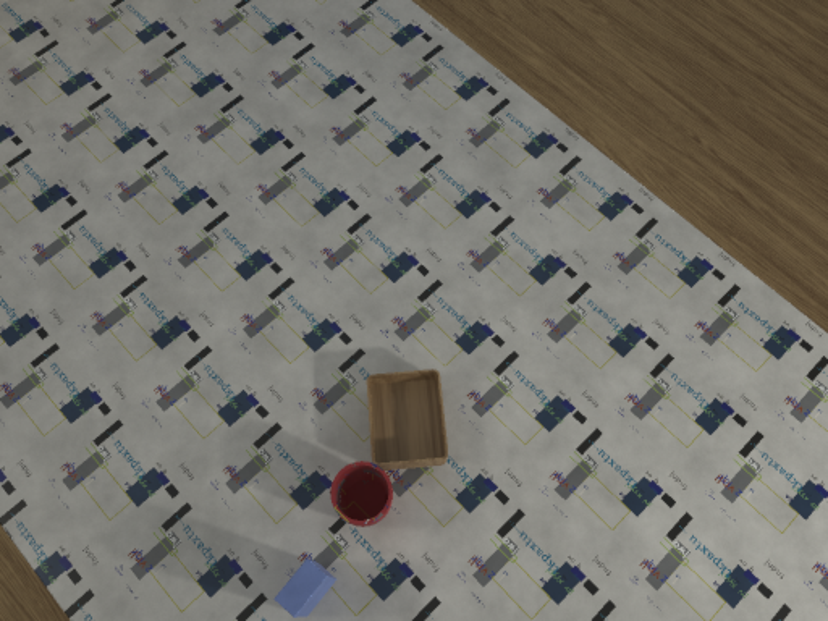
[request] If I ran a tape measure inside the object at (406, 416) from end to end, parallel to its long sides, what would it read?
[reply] Approximately 116 mm
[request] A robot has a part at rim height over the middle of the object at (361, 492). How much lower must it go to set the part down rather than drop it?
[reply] Approximately 74 mm
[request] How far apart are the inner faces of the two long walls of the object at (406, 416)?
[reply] Approximately 93 mm
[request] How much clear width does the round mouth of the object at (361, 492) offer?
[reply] Approximately 66 mm
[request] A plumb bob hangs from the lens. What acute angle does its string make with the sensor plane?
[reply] Approximately 68 deg
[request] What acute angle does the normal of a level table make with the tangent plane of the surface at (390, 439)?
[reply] Approximately 90 deg
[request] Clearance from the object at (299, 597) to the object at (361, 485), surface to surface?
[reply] Approximately 59 mm
